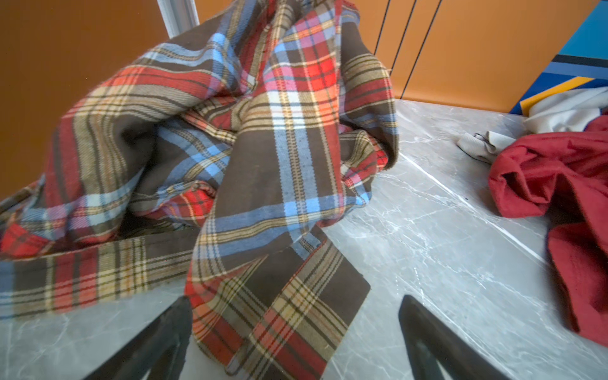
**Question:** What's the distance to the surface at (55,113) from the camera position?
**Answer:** I'd estimate 22.5 centimetres.

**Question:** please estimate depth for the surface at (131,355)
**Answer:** It's roughly 6.1 centimetres from the lens.

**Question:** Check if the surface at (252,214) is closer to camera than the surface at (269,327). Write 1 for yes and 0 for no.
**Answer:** 1

